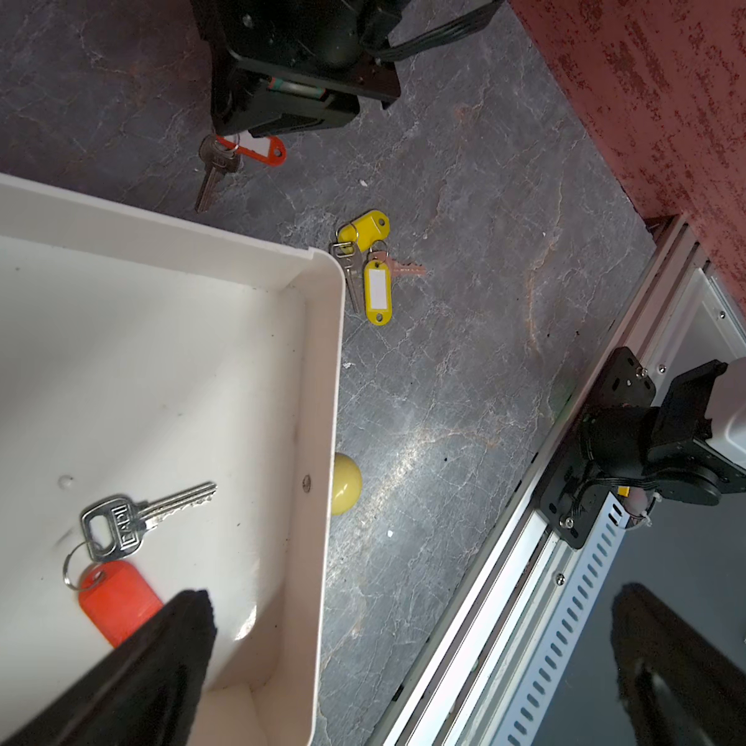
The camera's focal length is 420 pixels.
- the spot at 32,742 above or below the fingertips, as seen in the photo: below
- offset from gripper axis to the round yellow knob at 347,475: 3.1cm left, 4.8cm down
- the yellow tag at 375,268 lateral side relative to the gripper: left
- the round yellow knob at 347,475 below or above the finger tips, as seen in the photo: above
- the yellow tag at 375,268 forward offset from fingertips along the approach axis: 27.1cm
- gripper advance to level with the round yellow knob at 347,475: 9.9cm
